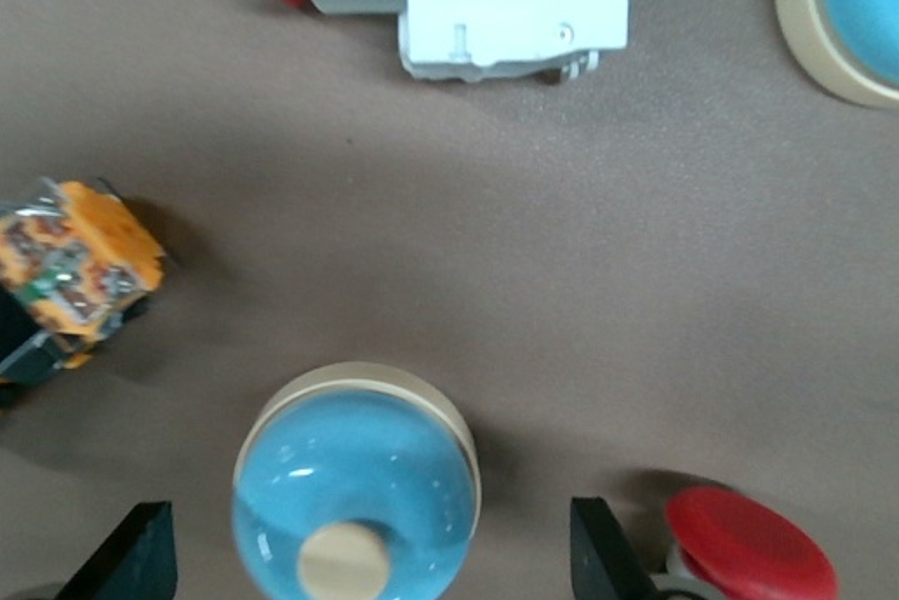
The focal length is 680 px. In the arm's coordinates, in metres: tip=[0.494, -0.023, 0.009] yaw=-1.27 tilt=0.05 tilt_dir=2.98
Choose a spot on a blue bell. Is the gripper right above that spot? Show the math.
Blue bell: at (357, 494)
Going straight down, the gripper lands at: (371, 512)
Error right in the picture ≈ -0.001 m
Error up in the picture ≈ 0.013 m
Picture right, in the arm's axes = (cos(yaw), sin(yaw)) = (cos(-1.27), sin(-1.27)) = (0.296, -0.955)
Picture up, in the arm's axes = (-sin(yaw), cos(yaw)) = (0.955, 0.296)
Move = error right × picture right + error up × picture up = -0.001 × (0.296, -0.955) + 0.013 × (0.955, 0.296) = (0.012, 0.005) m
Goal = tip + move = (0.494, -0.023) + (0.012, 0.005) = (0.506, -0.018) m
Length of the move = √(0.012² + 0.005²) = 0.013 m
Lined up (within 0.02 m)? 0.013 < 0.02, so yes
